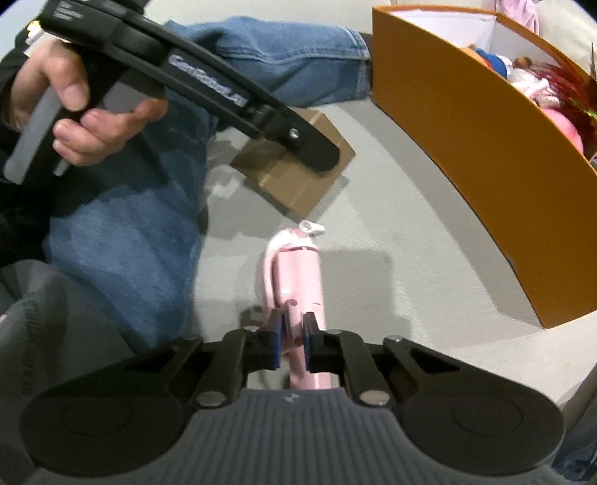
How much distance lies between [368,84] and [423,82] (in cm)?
12.1

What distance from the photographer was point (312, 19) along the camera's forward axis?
310mm

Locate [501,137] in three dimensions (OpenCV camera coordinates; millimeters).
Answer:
(136, -74, 134)

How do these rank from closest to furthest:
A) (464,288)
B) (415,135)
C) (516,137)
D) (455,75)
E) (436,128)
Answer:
(516,137) → (455,75) → (464,288) → (436,128) → (415,135)

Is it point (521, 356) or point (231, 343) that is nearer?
point (231, 343)

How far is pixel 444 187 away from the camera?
22.0 cm

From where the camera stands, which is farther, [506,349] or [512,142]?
[506,349]

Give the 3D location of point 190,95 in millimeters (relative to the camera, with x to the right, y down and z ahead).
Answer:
(-41, -62, 94)

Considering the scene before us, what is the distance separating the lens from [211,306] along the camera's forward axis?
0.224 m

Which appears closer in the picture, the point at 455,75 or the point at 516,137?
the point at 516,137

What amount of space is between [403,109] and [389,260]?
15.4 cm

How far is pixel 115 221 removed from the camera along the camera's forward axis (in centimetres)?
18.9

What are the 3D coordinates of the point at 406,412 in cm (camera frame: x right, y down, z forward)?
(2.4, 3.4, 4.9)

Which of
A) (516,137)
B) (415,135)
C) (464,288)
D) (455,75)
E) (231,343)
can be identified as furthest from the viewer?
(415,135)

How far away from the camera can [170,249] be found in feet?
0.706

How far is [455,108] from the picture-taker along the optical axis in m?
0.164

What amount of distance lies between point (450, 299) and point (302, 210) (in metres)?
0.126

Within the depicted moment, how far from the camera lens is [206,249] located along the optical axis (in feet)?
0.813

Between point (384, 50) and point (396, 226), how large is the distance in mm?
170

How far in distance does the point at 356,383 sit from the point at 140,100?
159mm

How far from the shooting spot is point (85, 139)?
0.116 meters

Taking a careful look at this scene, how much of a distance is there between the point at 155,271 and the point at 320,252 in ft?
0.432

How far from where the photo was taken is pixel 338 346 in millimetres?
93
